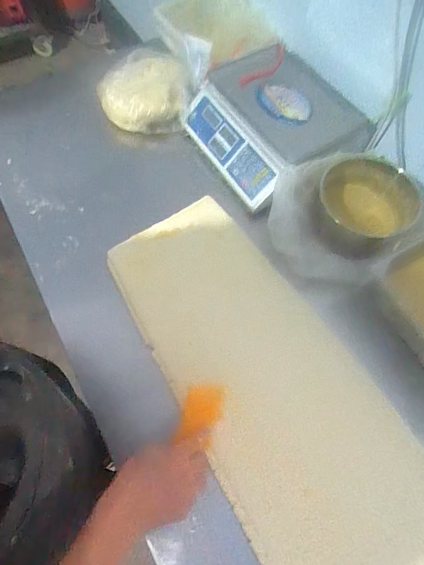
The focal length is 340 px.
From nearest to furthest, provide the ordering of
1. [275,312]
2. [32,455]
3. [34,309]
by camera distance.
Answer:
[32,455] → [275,312] → [34,309]

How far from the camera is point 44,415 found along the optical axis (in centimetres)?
45.3

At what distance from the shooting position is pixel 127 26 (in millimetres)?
2241

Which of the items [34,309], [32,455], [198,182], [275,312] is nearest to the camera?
[32,455]

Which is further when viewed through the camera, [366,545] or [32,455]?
[366,545]

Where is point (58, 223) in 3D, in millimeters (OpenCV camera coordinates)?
(-349, -134, 774)

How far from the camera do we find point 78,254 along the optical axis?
75.1cm

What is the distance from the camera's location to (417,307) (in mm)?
738

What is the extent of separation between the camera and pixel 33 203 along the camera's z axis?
0.79m

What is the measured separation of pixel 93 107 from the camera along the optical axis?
2.914ft

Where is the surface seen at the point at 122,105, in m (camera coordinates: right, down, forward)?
(-0.224, -0.445, 0.855)

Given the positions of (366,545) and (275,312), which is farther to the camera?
(275,312)

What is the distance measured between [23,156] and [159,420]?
74.3 cm

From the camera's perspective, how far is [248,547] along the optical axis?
525mm

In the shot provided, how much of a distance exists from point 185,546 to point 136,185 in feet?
2.49

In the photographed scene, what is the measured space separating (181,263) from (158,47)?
2.423ft

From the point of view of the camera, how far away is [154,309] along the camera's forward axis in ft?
2.33

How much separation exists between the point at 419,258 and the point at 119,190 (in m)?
0.72

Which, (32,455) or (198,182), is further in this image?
(198,182)

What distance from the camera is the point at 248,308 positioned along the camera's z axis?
2.346 ft

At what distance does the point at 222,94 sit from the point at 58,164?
0.46m

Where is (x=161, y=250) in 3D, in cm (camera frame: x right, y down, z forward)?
(-10.9, -6.9, 72.9)

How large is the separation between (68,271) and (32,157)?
37.1cm
